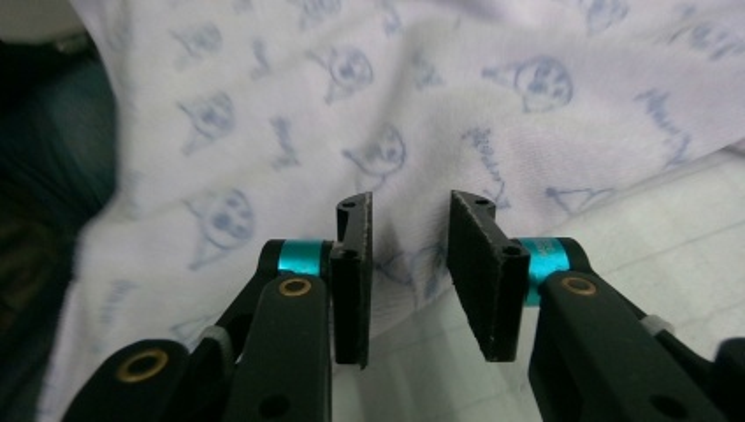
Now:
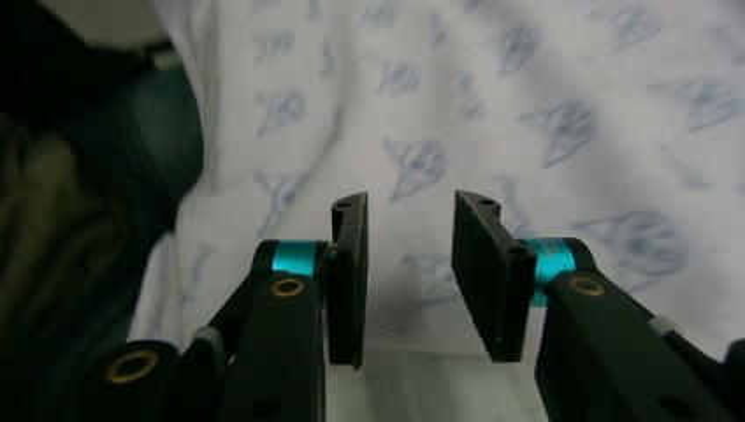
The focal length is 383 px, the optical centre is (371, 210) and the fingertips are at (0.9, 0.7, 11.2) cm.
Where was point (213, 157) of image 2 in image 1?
[130, 179]
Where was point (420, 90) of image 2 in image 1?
[376, 83]
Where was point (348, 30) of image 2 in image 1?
[285, 21]
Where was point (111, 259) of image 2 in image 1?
[34, 291]
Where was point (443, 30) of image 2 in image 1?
[396, 17]
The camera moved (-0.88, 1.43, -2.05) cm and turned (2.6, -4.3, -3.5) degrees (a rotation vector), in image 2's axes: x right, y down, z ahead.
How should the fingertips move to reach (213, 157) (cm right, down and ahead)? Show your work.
Match in image 1: (130, 179)
Lens distortion: small
Without the rotation = (130, 179) rotated by (-2.6, 4.3, 3.5) degrees = (171, 184)
Disparity in x = 171 - 213 = -42 px
Pixels from centre = 171 - 371 = -200 px
Depth = (focal length · move right - pixels from centre · move ahead) / disparity = (383 · (-0.88) - (-200) · (-2.05)) / (-42) = (-337.04 - 410) / (-42) = -747.04 / (-42) = 17.8 cm
Right of the camera = (x - centre x) · depth / focal length = (213 - 371) · 17.8 / 383 = -7.3 cm
Down from the camera = (y - centre y) · depth / focal length = (157 - 210) · 17.8 / 383 = -2.5 cm
From the fingertips = (right, down, depth) - fingertips = (-7.3, -2.5, 17.8) - (0.9, 0.7, 11.2) = (-8.2, -3.2, 6.6) cm
If I closed now, would that point be between the fingertips? no
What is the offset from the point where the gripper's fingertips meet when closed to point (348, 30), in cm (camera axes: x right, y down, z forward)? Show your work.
Match in image 1: (285, 21)
Lens distortion: small
Without the rotation = (285, 21) rotated by (-2.6, 4.3, 3.5) degrees = (327, 41)
Disparity in x = 327 - 348 = -21 px
Pixels from centre = 327 - 371 = -44 px
Depth = (focal length · move right - pixels from centre · move ahead) / disparity = (383 · (-0.88) - (-44) · (-2.05)) / (-21) = (-337.04 - 90.2) / (-21) = -427.24 / (-21) = 20.3 cm
Right of the camera = (x - centre x) · depth / focal length = (348 - 371) · 20.3 / 383 = -1.2 cm
Down from the camera = (y - centre y) · depth / focal length = (30 - 210) · 20.3 / 383 = -9.5 cm
From the fingertips = (right, down, depth) - fingertips = (-1.2, -9.5, 20.3) - (0.9, 0.7, 11.2) = (-2.1, -10.2, 9.1) cm
If I closed now, would that point be between the fingertips? no
